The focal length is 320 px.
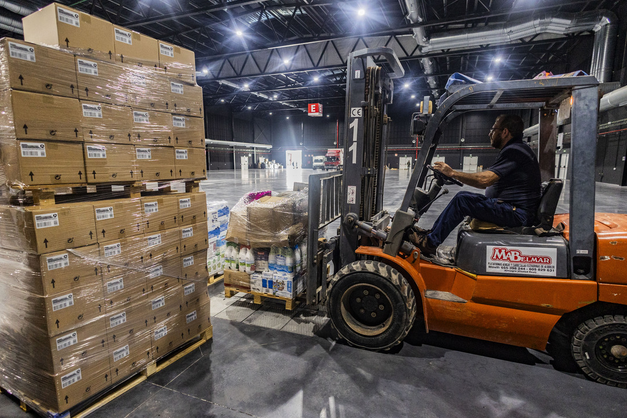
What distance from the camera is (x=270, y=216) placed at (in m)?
3.84

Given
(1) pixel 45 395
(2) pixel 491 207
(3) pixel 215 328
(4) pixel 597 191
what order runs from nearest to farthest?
(1) pixel 45 395
(2) pixel 491 207
(3) pixel 215 328
(4) pixel 597 191

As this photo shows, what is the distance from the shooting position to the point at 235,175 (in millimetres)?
28011

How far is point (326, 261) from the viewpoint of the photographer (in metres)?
3.71

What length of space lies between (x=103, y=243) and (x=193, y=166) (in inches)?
43.4

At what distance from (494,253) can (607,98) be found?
1603 centimetres

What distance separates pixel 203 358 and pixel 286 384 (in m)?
0.88

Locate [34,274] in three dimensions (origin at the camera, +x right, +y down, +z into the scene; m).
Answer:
(-1.78, 0.42, 2.08)

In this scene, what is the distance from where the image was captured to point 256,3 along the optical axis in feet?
40.6

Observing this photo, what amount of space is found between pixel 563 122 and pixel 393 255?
185 cm

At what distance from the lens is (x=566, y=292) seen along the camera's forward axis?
258cm

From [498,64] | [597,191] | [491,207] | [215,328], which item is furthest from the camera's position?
[498,64]

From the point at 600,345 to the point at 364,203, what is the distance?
2.38 meters

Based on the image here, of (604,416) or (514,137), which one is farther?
(514,137)

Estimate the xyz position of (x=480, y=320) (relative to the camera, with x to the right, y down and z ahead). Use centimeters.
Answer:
(148, 99, 285)

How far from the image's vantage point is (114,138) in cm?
250

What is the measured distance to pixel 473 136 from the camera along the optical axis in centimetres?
3648

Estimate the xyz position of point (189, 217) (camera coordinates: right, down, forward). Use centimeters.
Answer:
(-119, 9, 313)

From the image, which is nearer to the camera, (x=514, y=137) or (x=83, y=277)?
(x=83, y=277)

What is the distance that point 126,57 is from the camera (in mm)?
2632

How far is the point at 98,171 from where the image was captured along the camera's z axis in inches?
95.4

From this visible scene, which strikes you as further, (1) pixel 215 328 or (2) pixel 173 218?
(1) pixel 215 328

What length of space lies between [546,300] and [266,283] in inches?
111
